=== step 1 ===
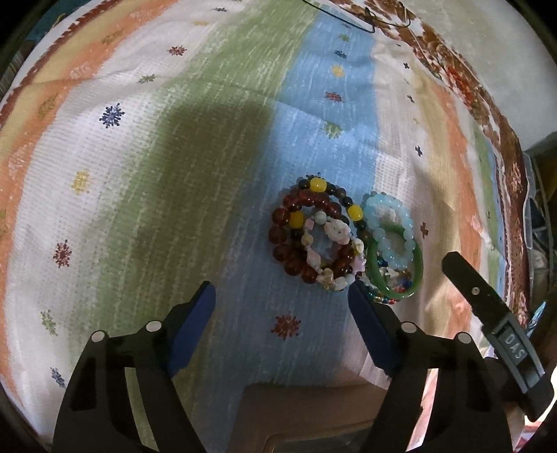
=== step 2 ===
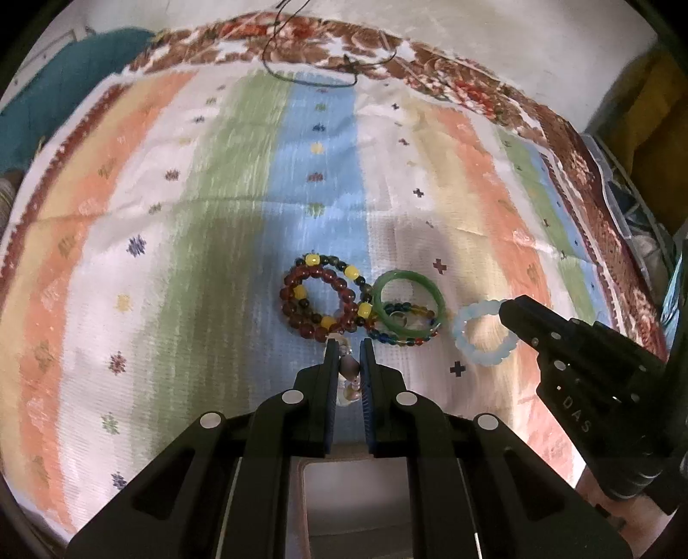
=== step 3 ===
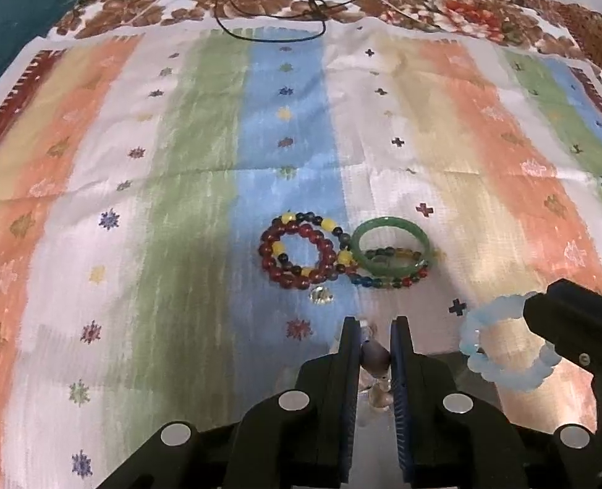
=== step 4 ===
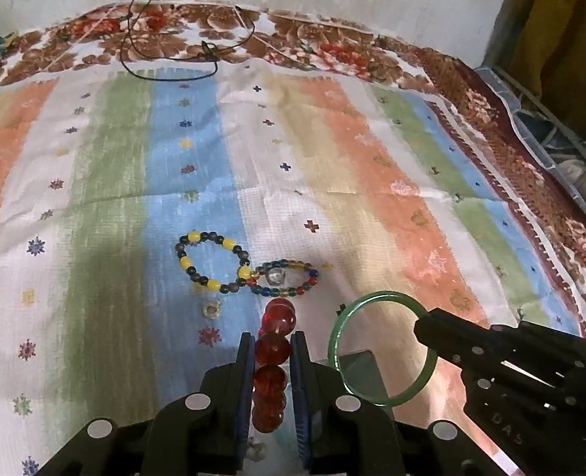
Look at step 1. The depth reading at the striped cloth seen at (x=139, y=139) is 12.7 cm.
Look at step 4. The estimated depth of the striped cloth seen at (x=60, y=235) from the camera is 28.7 cm.
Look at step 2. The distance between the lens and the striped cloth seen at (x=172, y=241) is 22.1 cm.
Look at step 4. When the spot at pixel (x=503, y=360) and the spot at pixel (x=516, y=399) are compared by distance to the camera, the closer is the spot at pixel (x=516, y=399).
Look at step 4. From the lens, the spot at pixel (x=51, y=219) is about 29.6 cm away.
